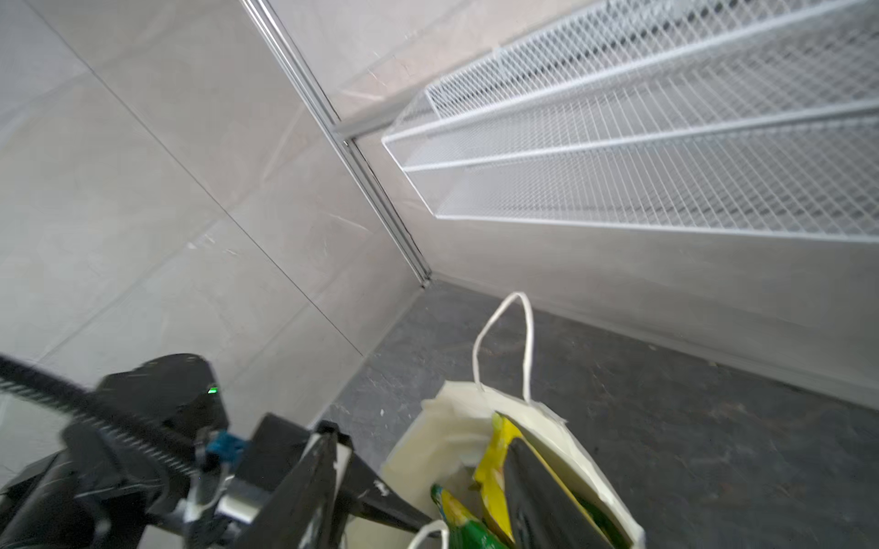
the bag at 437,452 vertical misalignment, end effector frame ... down by 0.22 m
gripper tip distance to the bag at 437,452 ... 0.26 m
